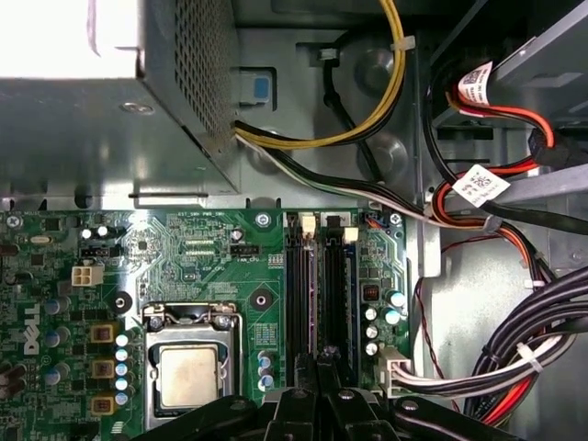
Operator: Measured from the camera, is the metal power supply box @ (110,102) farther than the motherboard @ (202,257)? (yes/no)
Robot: No
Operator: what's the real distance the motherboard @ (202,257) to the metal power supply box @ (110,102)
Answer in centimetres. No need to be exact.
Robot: 14
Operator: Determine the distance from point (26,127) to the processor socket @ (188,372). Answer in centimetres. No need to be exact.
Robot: 14
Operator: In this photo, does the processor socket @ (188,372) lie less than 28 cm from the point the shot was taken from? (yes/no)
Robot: Yes
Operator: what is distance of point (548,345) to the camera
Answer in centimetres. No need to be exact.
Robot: 14
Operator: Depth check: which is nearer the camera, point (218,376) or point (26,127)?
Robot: point (26,127)
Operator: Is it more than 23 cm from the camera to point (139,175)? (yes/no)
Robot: No
